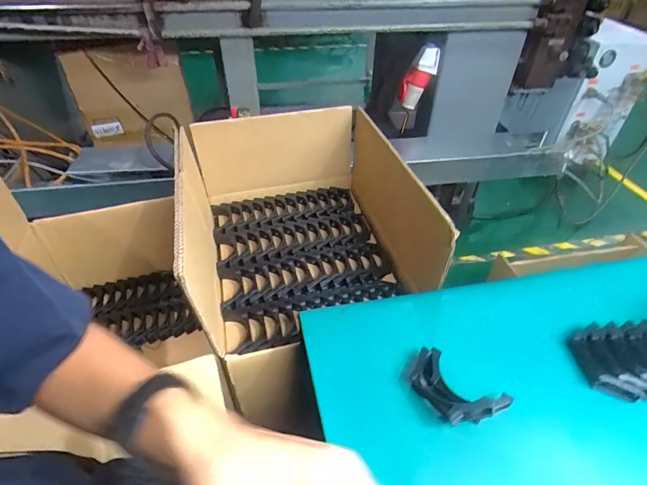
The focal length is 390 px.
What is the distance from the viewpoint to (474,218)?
1.744 meters

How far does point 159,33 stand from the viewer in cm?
104.6

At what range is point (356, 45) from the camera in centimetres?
247.0

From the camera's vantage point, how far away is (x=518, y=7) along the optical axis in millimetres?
1261

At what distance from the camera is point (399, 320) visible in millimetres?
488

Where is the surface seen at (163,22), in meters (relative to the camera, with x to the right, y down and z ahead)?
(-0.440, -0.606, 1.067)

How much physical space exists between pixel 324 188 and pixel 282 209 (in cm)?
10.8

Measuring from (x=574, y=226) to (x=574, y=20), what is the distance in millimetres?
841

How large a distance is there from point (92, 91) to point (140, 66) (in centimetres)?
21.0

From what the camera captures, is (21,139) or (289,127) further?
(21,139)

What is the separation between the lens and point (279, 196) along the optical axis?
32.68 inches

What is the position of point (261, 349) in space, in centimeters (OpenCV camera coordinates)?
(-8.6, 15.0, 54.5)

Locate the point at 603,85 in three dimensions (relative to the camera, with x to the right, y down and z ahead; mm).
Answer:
(1382, -773, 1891)

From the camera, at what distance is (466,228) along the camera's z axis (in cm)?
169.4

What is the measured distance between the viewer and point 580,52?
145.1 cm

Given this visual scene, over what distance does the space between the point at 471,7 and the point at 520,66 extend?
477 mm

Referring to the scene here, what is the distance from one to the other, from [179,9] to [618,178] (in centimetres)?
198.9

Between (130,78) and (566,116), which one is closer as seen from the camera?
(130,78)

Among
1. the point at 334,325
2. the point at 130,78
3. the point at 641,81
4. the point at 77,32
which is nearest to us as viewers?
the point at 334,325

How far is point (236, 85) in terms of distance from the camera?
1.198 meters

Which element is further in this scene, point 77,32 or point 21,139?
point 21,139

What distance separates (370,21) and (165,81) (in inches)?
28.45

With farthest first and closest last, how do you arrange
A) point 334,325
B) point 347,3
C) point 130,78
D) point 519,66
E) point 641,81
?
point 641,81 → point 519,66 → point 130,78 → point 347,3 → point 334,325
